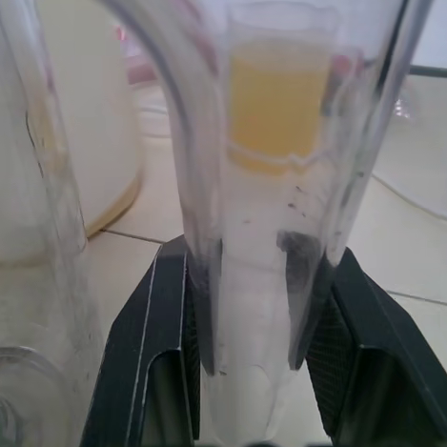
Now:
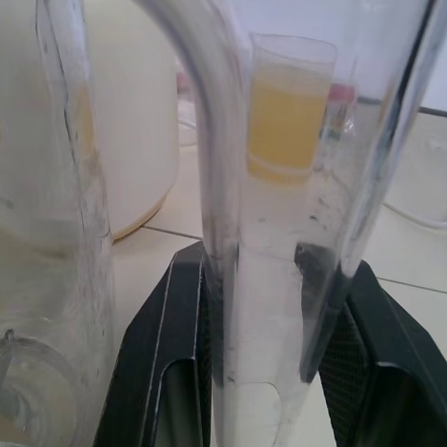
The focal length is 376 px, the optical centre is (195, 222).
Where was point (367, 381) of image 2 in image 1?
on the gripper
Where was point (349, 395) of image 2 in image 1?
on the gripper
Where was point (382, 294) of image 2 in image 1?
on the gripper
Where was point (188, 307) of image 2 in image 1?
on the gripper
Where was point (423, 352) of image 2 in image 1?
on the gripper
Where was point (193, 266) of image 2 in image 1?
on the gripper
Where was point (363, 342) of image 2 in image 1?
on the gripper
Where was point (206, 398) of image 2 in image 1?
on the gripper
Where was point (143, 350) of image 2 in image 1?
on the gripper
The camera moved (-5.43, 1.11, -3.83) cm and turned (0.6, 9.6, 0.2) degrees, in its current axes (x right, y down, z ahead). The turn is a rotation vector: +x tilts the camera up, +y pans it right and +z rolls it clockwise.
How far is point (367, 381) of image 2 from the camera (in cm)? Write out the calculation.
In image 1: it moves with the camera, so can't triangulate
Depth by eye ≈ 6.0 cm
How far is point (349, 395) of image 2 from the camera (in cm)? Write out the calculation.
In image 1: it moves with the camera, so can't triangulate
Depth by eye ≈ 6.5 cm
